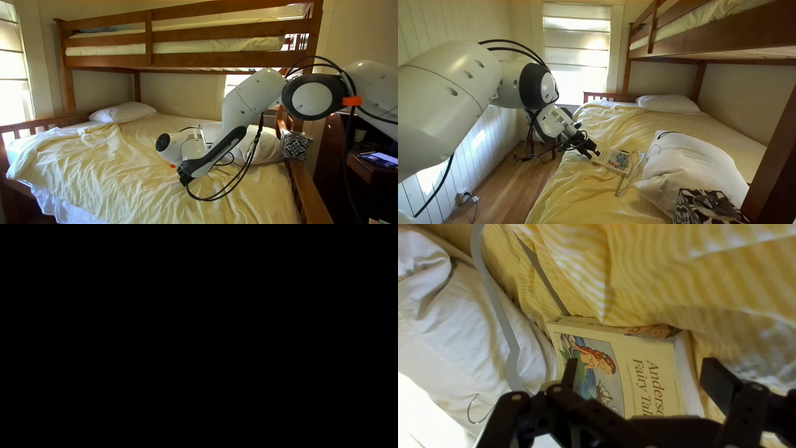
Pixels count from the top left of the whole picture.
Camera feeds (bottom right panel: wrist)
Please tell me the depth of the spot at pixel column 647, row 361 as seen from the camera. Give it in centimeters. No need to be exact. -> It's about 19 cm away.
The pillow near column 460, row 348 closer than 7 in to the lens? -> no
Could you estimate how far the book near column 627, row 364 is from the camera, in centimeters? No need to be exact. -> About 22 cm.
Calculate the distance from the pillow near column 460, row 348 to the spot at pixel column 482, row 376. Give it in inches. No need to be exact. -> That's roughly 2 in.
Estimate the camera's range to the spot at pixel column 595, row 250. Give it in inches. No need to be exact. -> Depth: 6 in.
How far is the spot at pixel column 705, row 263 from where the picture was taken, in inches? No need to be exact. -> About 4 in.
